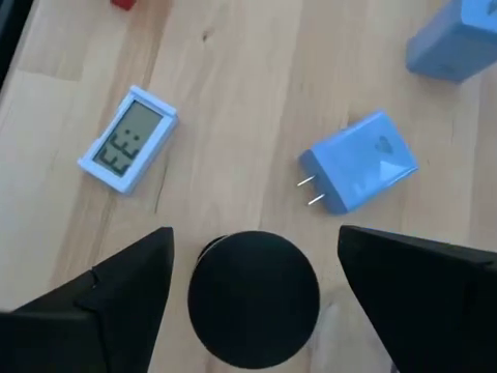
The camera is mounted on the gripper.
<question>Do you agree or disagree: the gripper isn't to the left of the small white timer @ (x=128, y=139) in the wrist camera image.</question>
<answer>agree</answer>
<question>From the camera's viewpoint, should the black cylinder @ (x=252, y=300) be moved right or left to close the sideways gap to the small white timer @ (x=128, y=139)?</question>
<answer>left</answer>
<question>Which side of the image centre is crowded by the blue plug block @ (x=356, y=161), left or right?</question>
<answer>right</answer>
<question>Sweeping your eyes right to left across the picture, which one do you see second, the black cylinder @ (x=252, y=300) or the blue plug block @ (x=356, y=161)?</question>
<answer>the black cylinder</answer>
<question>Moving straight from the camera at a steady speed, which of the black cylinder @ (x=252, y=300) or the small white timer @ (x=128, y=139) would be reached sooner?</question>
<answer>the black cylinder</answer>
